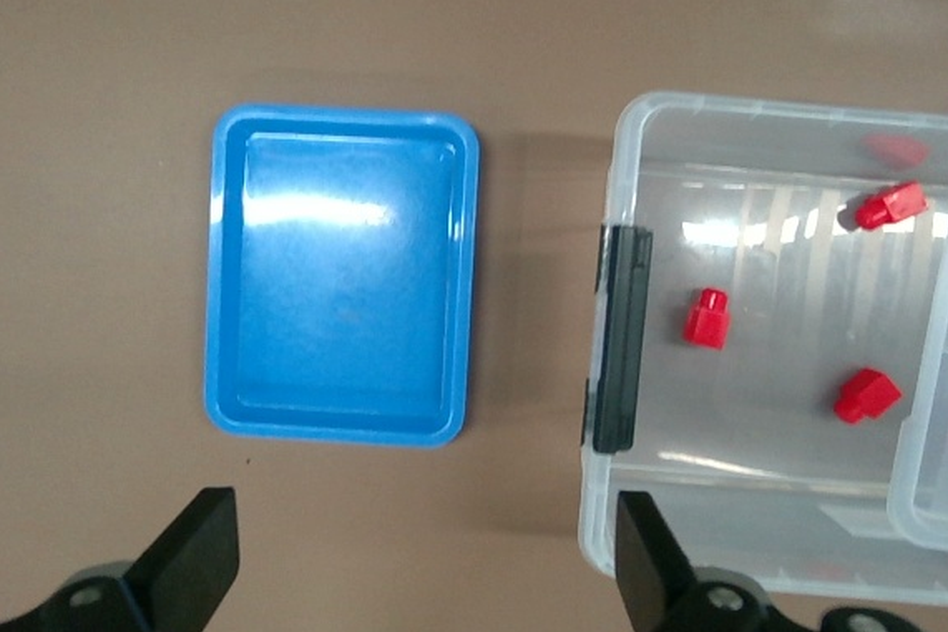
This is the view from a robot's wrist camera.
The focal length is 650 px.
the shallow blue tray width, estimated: 26.2 centimetres
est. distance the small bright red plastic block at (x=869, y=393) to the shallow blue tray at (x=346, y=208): 55.7 centimetres
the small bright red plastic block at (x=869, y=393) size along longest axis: 6.1 centimetres
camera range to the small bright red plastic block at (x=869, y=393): 63.4 centimetres
